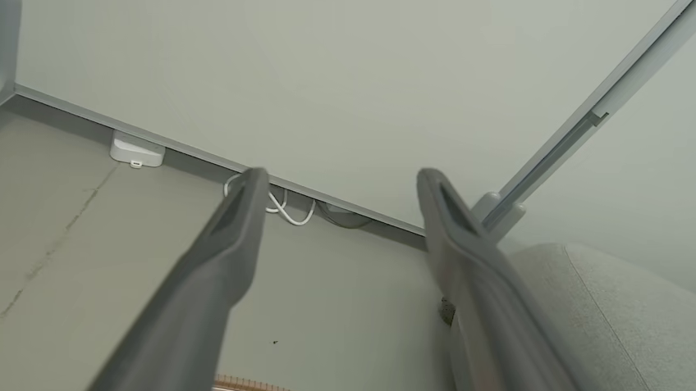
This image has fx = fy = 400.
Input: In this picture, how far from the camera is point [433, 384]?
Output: ~738 millimeters
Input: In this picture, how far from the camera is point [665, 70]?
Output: ~688 millimeters
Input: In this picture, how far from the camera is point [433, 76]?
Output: ~682 millimeters
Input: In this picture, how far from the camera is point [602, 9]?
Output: ~615 millimeters
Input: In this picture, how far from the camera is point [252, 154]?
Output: ~773 millimeters
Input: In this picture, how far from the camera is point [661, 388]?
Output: ~440 millimeters
